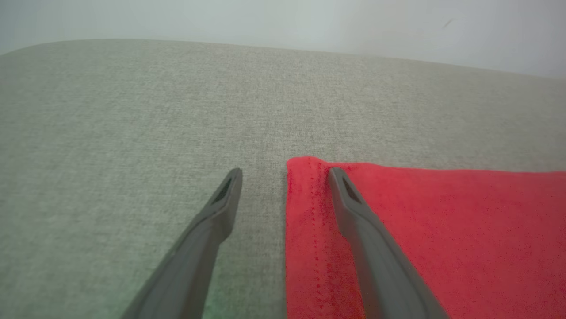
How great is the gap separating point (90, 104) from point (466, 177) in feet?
0.807

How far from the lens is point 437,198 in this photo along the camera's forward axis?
0.114m

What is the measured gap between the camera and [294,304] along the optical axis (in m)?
0.081

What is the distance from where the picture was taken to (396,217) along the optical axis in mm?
107

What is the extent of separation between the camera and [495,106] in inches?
7.20

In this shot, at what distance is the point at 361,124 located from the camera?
14.7 cm

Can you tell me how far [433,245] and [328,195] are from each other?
0.054 meters

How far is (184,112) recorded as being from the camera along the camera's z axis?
14.0 cm

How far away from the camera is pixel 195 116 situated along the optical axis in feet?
0.450

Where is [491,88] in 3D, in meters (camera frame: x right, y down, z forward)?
(0.208, -0.081, 0.204)

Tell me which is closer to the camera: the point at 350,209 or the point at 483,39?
the point at 350,209

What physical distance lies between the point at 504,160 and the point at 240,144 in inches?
7.04

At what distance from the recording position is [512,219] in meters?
0.110

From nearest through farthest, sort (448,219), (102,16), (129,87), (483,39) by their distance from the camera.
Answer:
1. (448,219)
2. (129,87)
3. (102,16)
4. (483,39)

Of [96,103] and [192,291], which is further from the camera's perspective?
[96,103]

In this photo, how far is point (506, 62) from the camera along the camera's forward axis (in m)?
0.377

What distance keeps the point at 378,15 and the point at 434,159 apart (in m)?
0.304

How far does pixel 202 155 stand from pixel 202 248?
0.064 m

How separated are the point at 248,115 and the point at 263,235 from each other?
8.2 cm

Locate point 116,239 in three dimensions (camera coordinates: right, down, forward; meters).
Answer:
(-0.072, 0.030, 0.090)

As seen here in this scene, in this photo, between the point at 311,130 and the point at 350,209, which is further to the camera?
the point at 311,130

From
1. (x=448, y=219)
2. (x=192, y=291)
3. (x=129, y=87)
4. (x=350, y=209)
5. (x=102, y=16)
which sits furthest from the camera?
(x=102, y=16)

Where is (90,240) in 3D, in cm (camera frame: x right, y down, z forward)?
(-8.3, 3.1, 8.8)
